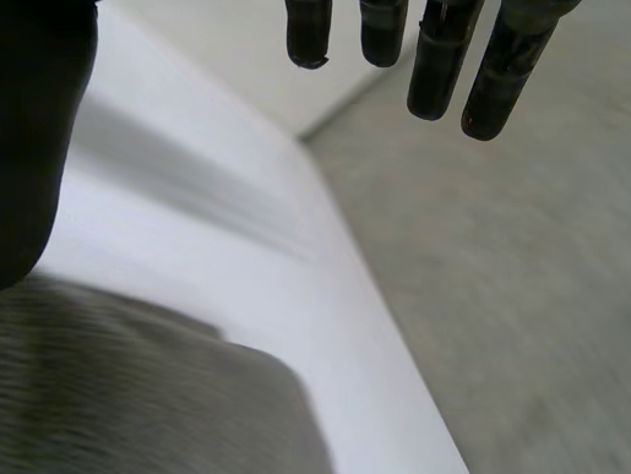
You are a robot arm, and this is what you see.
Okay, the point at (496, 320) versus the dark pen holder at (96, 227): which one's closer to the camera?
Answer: I don't see any dark pen holder in this image.
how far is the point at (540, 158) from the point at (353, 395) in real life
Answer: 0.42 m
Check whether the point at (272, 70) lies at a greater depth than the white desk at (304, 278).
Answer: yes
